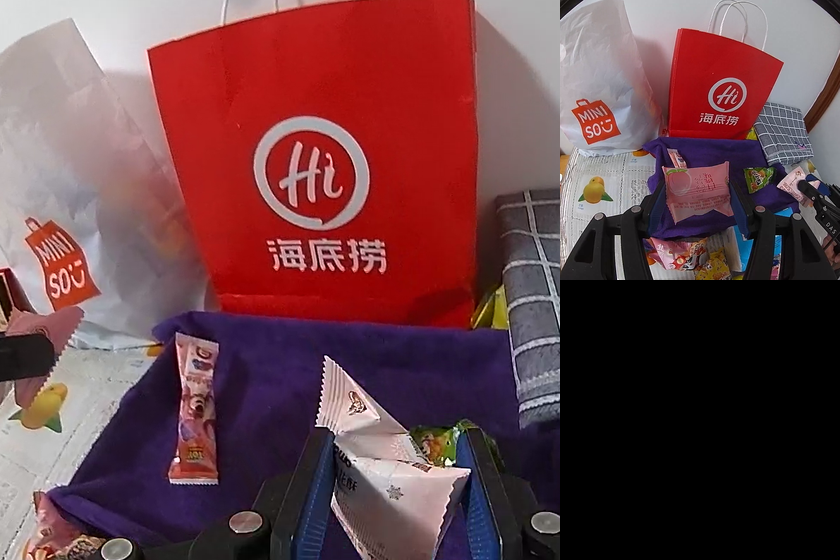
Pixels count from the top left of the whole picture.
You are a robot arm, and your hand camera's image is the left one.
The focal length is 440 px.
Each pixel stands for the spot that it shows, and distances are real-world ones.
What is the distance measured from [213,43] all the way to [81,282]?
24.7 centimetres

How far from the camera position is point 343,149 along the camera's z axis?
0.904 feet

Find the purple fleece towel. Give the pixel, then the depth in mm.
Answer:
[388, 371], 320 mm

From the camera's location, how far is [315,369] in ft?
1.13

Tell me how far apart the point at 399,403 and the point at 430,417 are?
27 millimetres

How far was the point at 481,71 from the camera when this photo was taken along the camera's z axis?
12.18 inches

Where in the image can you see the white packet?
(388, 483)

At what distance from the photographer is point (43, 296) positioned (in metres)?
0.43

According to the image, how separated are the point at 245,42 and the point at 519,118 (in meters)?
0.24

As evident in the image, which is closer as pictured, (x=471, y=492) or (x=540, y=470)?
(x=471, y=492)

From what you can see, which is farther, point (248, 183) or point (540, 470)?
point (248, 183)

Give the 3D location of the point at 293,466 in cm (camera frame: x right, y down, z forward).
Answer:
(0.5, 12.3, 27.3)

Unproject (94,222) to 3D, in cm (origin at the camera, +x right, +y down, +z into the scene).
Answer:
(-16.3, -5.2, 35.1)

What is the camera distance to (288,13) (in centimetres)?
24.1

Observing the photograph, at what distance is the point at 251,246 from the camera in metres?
0.35

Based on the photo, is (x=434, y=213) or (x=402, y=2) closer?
(x=402, y=2)

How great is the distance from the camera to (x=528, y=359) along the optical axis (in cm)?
23.7

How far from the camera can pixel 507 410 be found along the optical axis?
0.26 metres

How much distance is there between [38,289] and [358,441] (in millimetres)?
434
